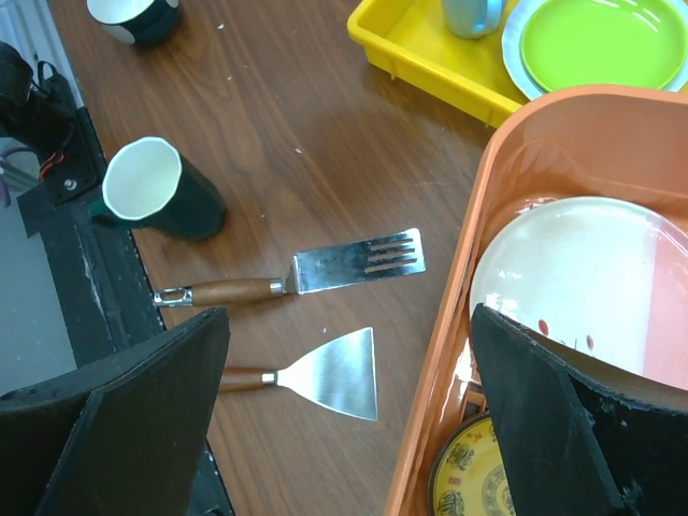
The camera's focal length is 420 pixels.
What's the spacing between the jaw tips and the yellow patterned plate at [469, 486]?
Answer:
About 0.28 metres.
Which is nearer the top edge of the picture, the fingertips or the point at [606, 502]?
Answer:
The fingertips are closer to the top edge than the point at [606, 502].
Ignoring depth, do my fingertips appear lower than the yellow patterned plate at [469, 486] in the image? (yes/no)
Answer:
No.
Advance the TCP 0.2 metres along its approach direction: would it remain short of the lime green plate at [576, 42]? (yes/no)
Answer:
yes
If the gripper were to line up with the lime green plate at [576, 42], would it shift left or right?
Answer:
Should be right.
